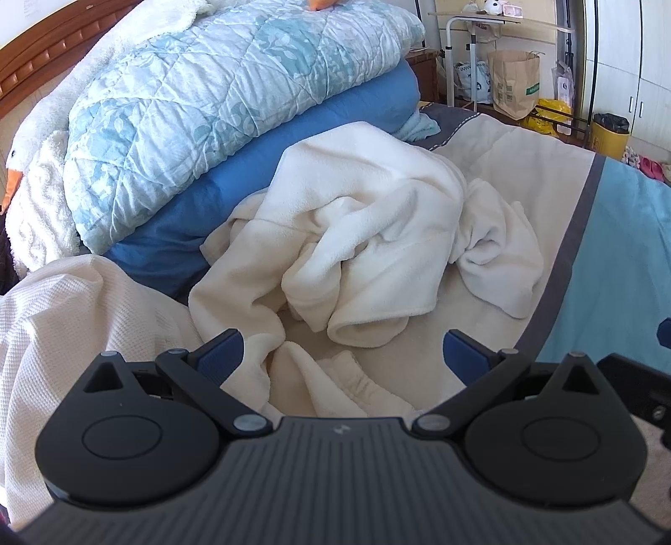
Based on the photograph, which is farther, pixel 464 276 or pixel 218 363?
pixel 464 276

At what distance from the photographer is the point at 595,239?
340 mm

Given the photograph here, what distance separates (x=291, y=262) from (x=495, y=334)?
0.695 ft

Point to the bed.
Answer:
(620, 260)

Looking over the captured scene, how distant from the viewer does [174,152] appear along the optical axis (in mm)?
299

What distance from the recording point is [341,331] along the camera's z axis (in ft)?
0.911

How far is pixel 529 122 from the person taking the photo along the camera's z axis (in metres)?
1.403

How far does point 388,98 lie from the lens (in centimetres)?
51.2

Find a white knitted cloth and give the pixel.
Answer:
[63, 335]

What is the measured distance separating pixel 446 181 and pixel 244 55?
0.294 m

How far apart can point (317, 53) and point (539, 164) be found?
438 millimetres

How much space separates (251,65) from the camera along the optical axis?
1.053 ft

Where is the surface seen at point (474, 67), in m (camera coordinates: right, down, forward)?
(0.701, -1.028, 1.292)

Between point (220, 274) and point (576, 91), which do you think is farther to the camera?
point (576, 91)

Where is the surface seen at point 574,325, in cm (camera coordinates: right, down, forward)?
(25.1, 6.6, 26.2)

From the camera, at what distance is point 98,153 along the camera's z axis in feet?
0.865

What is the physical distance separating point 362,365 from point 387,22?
510 mm

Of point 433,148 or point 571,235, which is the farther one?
point 433,148

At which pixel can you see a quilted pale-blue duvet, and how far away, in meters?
(201, 109), 0.303 meters

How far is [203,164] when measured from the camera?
33.5cm

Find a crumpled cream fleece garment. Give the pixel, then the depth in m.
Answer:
[369, 234], 0.261 m
